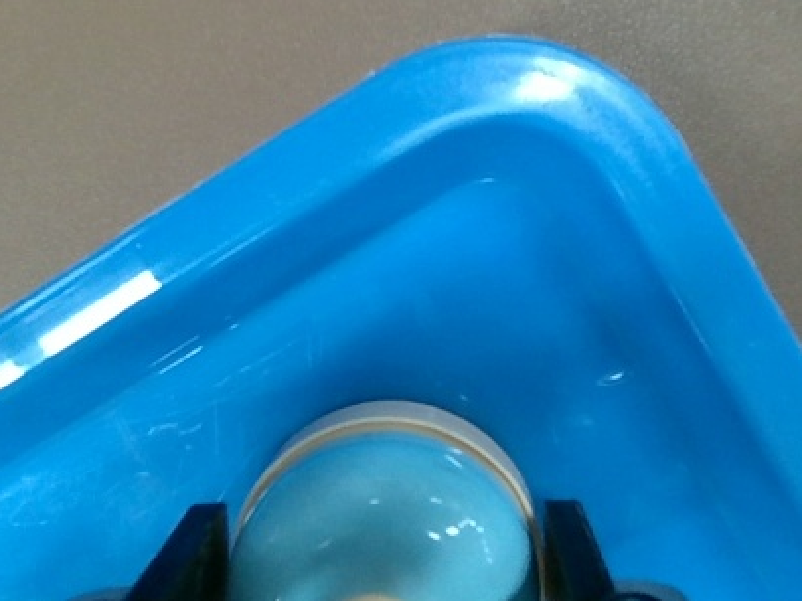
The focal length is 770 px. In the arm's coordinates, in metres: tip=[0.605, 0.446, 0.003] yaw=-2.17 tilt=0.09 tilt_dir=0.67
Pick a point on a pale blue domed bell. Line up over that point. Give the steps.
Pale blue domed bell: at (386, 540)
Spot straight below the gripper: (384, 532)
Gap right in the picture: about 0.006 m
Gap up in the picture: about 0.016 m
Picture right, in the arm's axes = (cos(yaw), sin(yaw)) = (cos(-2.17), sin(-2.17)) = (-0.564, -0.826)
Picture up, in the arm's axes = (-sin(yaw), cos(yaw)) = (0.826, -0.564)
Move = gap right * picture right + gap up * picture up = 0.006 * (-0.564, -0.826) + 0.016 * (0.826, -0.564) = (0.010, -0.014) m
New position = tip + move = (0.605, 0.446) + (0.010, -0.014) = (0.615, 0.432) m
Distance to move = sqrt(0.010^2 + (-0.014)^2) = 0.017 m
Lined up to begin with (within 0.02 m)? 0.017 < 0.02, so yes
